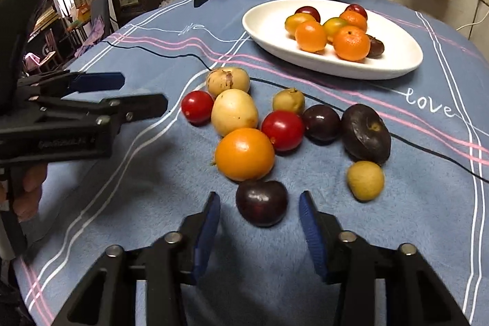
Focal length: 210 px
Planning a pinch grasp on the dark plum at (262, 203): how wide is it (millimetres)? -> Approximately 30 millimetres
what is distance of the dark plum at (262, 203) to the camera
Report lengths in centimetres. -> Approximately 11.3 centimetres
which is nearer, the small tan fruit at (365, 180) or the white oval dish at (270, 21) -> The small tan fruit
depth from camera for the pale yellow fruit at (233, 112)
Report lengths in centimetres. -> Approximately 14.5 centimetres
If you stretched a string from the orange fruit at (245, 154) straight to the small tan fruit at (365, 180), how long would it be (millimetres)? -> Approximately 77 millimetres
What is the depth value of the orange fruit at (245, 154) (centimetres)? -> Approximately 12.4 centimetres
